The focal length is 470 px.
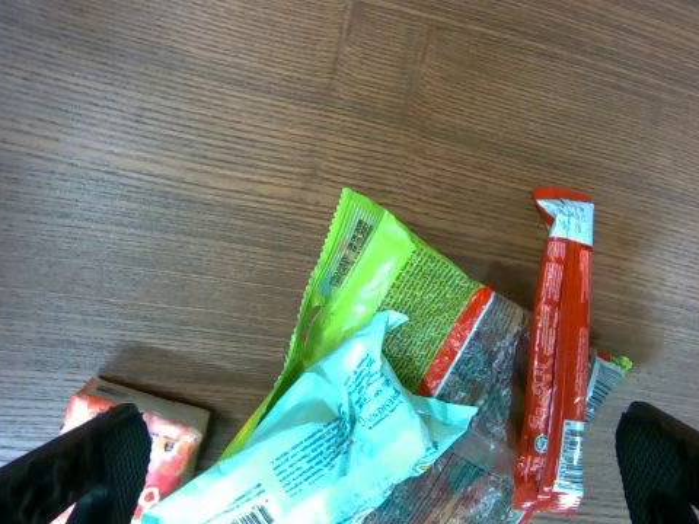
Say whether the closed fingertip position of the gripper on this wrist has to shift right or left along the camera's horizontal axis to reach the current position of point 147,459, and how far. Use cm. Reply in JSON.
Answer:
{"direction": "left", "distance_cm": 4.8}

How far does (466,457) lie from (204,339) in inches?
5.21

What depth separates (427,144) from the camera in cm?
22.3

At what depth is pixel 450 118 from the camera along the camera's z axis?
224mm

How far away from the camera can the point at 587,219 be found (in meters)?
0.223

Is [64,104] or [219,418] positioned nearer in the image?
[64,104]

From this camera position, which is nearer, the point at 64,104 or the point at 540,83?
the point at 64,104

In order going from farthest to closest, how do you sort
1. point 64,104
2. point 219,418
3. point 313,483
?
point 219,418
point 64,104
point 313,483

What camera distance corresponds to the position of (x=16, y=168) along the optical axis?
201 millimetres

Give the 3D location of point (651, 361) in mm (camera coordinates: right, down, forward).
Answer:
(172, 57, 255)

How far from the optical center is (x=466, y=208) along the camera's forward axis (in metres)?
0.230

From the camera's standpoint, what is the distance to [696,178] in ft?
0.811

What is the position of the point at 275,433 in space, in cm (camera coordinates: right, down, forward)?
(-2.7, 6.4, 17.9)

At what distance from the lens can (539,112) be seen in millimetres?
230

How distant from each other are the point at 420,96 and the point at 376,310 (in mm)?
102

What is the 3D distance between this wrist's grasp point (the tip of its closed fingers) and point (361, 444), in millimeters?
90

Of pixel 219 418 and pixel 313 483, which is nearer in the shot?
pixel 313 483

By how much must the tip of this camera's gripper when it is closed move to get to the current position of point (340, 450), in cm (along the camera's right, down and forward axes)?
(-1.0, 3.8, 8.5)

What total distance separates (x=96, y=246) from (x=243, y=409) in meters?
0.096

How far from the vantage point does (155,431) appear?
7.50 inches

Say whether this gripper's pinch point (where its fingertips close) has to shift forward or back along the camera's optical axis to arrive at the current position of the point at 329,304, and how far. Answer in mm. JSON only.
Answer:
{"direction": "forward", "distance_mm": 117}

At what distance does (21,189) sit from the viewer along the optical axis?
0.202 meters

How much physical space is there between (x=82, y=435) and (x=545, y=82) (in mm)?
237

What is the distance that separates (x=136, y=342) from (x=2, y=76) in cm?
11.9

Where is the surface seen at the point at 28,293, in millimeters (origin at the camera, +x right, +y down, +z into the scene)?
(-133, 13, 206)

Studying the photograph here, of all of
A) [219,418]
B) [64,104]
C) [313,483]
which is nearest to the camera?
[313,483]

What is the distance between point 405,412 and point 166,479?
9.9 centimetres
